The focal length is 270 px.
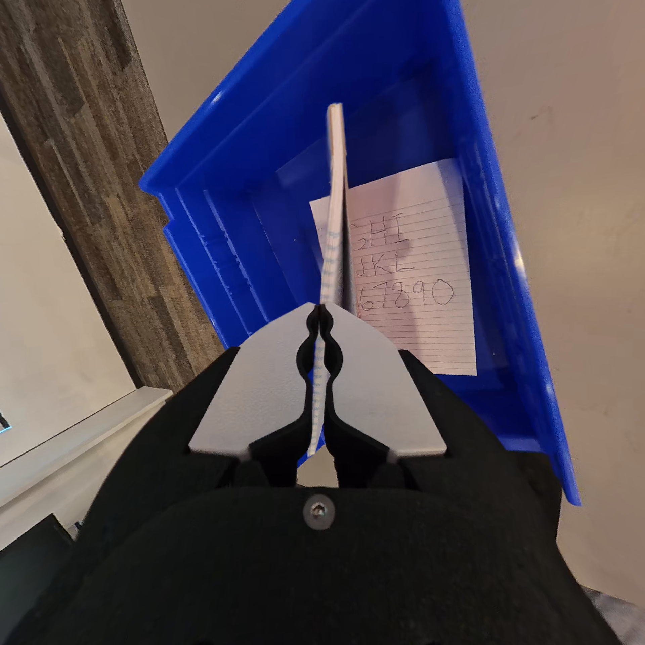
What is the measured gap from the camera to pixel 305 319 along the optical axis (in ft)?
0.365

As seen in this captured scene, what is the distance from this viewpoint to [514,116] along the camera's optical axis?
0.172 m

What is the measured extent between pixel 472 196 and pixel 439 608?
0.639ft

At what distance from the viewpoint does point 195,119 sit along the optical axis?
0.527ft

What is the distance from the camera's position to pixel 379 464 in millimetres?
65

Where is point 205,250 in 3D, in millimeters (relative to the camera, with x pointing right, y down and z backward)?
(-100, -62, -232)

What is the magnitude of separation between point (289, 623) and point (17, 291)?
256.0cm

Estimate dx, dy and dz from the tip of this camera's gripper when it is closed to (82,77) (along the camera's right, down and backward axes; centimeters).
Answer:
(-116.2, -118.1, -116.8)

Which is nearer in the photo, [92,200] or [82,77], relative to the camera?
[82,77]

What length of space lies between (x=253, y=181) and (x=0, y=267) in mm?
2363

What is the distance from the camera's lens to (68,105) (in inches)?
56.38

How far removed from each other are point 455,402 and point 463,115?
0.131 metres

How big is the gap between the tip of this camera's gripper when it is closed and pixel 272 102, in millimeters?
135

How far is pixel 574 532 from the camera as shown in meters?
0.263

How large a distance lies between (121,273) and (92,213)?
0.393 m

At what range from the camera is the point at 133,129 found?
1.287 metres

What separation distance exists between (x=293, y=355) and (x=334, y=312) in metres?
0.033

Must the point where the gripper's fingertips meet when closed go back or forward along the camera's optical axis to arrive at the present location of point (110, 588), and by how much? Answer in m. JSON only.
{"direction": "back", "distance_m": 0.104}

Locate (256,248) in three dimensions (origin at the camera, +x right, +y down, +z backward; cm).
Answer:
(-6.6, -7.5, -27.4)

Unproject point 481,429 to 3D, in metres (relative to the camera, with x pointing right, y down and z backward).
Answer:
(0.041, 0.028, -0.070)

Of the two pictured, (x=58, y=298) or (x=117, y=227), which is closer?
(x=117, y=227)

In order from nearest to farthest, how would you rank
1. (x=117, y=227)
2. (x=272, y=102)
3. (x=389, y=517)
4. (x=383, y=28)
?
1. (x=389, y=517)
2. (x=383, y=28)
3. (x=272, y=102)
4. (x=117, y=227)

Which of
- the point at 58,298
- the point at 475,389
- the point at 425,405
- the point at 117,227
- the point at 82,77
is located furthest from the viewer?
the point at 58,298

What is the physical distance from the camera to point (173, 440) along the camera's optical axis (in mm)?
65

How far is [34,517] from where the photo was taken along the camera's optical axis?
5.219ft

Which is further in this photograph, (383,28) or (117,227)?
(117,227)

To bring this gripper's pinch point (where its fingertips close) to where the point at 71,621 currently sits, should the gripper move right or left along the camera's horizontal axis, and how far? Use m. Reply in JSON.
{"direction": "left", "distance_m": 0.034}
